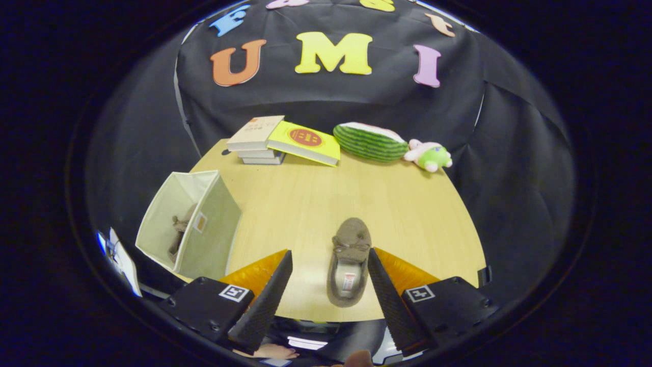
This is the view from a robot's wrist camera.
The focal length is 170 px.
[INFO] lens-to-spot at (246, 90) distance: 638 millimetres.
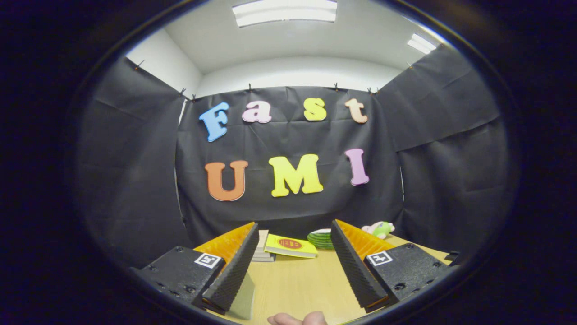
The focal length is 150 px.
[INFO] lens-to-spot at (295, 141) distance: 1107 millimetres.
